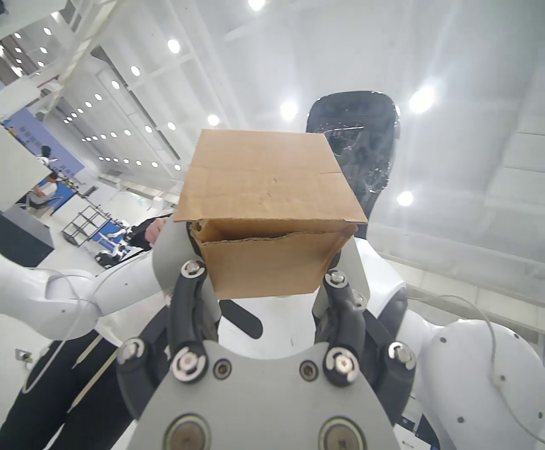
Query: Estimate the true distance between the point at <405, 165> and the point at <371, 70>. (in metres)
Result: 3.193
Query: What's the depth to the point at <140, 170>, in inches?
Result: 373.3
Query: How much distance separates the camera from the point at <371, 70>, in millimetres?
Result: 5754
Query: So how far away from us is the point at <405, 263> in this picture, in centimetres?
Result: 825.2
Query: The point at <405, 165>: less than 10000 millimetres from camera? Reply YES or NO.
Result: YES.
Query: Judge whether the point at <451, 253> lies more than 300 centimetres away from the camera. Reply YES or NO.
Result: YES.
